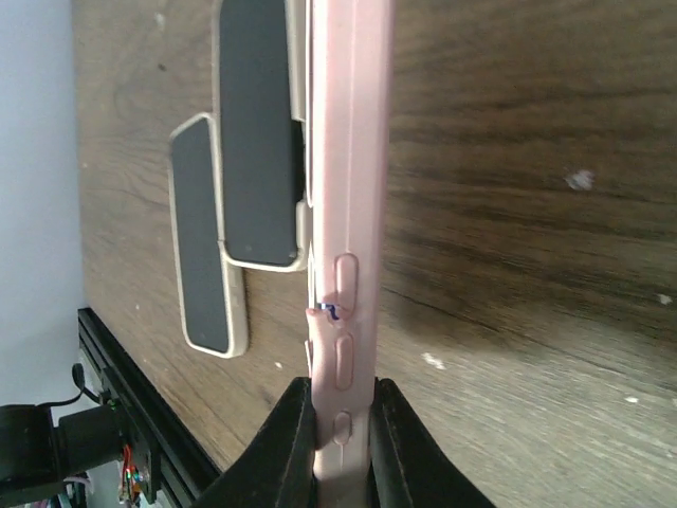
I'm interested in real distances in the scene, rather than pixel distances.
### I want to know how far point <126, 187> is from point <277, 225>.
30.3 cm.

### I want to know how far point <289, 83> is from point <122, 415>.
43.1 cm.

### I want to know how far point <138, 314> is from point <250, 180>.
28.9 cm.

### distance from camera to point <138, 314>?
42.9 cm.

